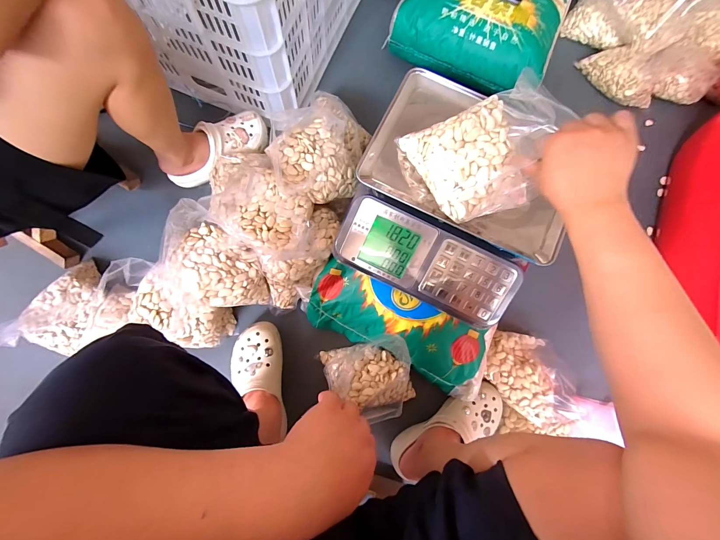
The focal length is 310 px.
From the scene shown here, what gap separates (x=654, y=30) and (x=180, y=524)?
125.1cm

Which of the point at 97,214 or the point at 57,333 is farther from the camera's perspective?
the point at 97,214

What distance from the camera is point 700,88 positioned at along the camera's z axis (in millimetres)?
788

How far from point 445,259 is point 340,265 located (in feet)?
0.642

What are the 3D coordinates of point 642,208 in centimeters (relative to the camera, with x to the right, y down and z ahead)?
(75.9, -16.6, 83.2)

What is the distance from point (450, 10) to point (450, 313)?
0.675m

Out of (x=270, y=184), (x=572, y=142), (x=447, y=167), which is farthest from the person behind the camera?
(x=270, y=184)

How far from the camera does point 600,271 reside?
295mm

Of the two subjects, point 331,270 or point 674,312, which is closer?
point 674,312

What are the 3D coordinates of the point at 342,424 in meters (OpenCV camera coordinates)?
(-0.015, 0.135, 0.270)

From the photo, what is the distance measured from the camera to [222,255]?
1.936ft

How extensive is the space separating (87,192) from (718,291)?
1.125m

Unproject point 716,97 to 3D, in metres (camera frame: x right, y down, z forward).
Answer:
(0.956, -0.463, 0.832)

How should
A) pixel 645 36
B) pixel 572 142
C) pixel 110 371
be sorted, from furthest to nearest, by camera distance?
1. pixel 645 36
2. pixel 572 142
3. pixel 110 371

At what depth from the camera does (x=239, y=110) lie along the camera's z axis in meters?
0.779

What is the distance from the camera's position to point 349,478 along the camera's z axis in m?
0.246

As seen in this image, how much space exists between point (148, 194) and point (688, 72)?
137.7 cm

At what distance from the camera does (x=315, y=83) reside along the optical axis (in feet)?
2.624

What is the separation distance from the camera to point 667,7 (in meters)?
0.752

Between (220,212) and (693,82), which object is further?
(693,82)

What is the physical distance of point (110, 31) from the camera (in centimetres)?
34.6

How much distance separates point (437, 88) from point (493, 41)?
31.4 centimetres

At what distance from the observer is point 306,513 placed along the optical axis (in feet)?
0.670
